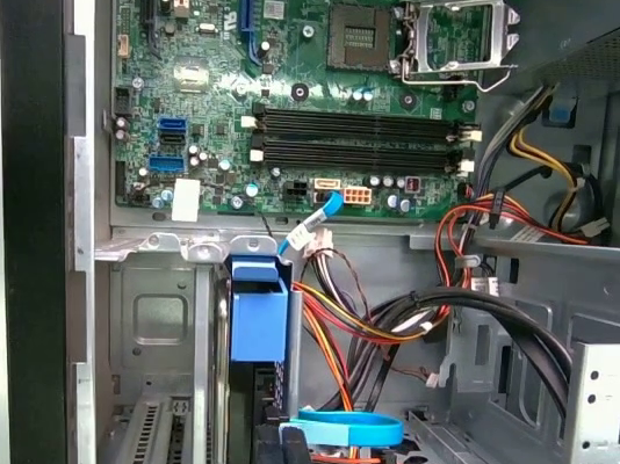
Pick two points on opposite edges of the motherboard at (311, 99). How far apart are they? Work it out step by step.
True span ≈ 24.4 cm
Edge pixels: (114, 96), (475, 103)
Span in the image = √((475 - 114)² + (103 - 96)²) = 361 px
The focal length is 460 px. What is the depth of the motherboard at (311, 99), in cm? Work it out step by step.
Depth = focal length · true span / span in the image = 460 · 24.4 / 361 = 31.1 cm
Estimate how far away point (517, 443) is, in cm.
27.2
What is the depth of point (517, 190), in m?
0.339
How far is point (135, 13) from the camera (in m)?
0.288
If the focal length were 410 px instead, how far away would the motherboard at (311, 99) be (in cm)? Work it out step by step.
Depth = focal length · true span / span in the image = 410 · 24.4 / 361 = 27.7 cm
